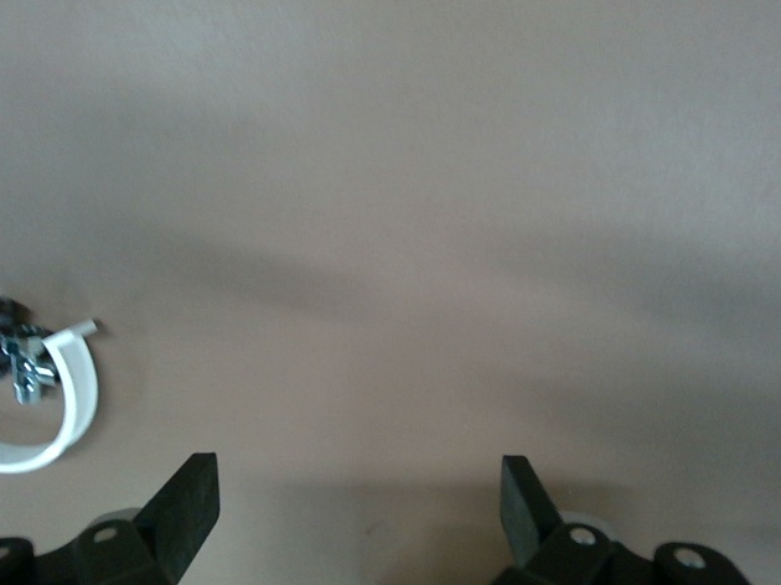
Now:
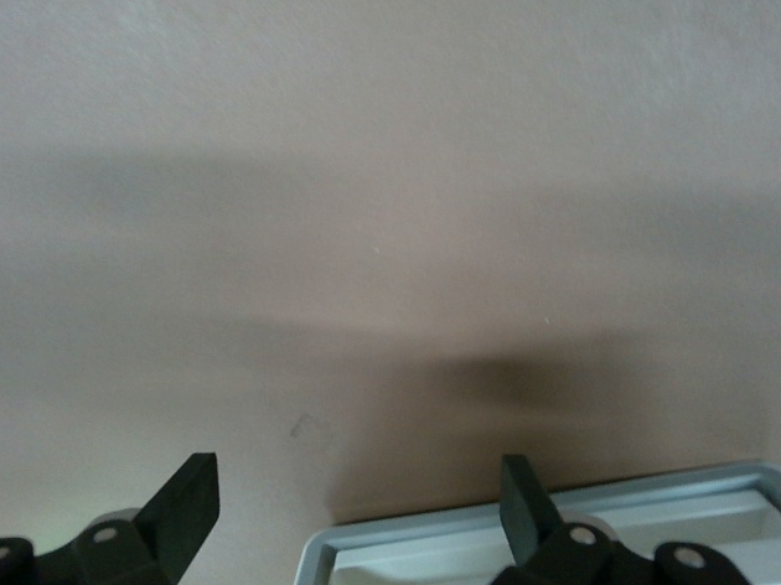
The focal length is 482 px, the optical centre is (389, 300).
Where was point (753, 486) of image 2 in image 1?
out of view
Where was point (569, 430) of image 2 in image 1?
hidden
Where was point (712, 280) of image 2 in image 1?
[683, 486]
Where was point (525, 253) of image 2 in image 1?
[564, 447]
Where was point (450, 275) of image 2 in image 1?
[511, 451]
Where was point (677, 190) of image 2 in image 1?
[671, 429]
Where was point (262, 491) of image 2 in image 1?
[331, 568]
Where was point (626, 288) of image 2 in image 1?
[627, 481]
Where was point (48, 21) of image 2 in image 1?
[283, 246]
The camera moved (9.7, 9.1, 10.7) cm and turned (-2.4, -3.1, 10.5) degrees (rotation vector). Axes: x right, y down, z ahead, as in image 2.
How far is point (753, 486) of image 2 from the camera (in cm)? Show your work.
Match in image 1: out of view, so can't triangulate
Depth by eye ≈ 27.0 cm
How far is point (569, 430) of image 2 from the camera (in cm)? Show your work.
Match in image 1: hidden, so can't triangulate
Depth by eye ≈ 28.0 cm
